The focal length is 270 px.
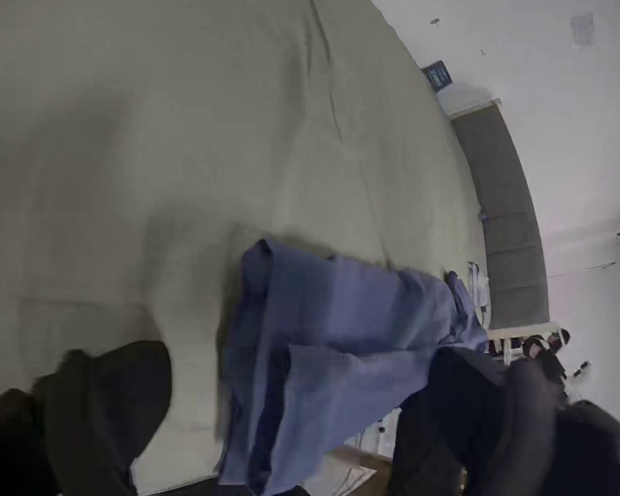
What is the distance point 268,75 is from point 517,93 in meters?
1.662

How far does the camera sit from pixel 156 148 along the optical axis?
0.365 feet

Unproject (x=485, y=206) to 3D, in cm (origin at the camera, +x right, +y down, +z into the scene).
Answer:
(80.2, -17.5, 103.5)

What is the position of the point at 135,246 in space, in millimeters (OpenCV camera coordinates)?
(-78, 1, 103)

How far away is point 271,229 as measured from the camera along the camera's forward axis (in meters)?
0.163

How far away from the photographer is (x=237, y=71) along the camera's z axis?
0.497ft

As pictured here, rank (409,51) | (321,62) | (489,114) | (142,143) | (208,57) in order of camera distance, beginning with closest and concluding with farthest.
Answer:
(142,143) < (208,57) < (321,62) < (409,51) < (489,114)

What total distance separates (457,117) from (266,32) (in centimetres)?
142.6

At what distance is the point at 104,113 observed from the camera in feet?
0.294

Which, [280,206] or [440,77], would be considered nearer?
[280,206]

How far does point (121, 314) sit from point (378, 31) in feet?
2.557

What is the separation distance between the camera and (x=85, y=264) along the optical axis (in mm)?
84

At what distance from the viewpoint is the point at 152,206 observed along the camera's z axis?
11.0 centimetres

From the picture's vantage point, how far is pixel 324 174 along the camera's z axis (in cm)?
21.0

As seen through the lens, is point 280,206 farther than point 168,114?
Yes

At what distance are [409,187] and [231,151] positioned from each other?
1.003 feet

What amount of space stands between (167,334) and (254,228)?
0.253 ft

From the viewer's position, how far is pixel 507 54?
81.6cm

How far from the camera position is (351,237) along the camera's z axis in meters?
0.229

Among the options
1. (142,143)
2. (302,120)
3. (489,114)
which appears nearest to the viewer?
(142,143)

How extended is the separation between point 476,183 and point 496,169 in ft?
0.425

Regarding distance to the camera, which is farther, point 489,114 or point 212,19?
point 489,114

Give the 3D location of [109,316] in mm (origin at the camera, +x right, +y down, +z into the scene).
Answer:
(-84, 31, 90)
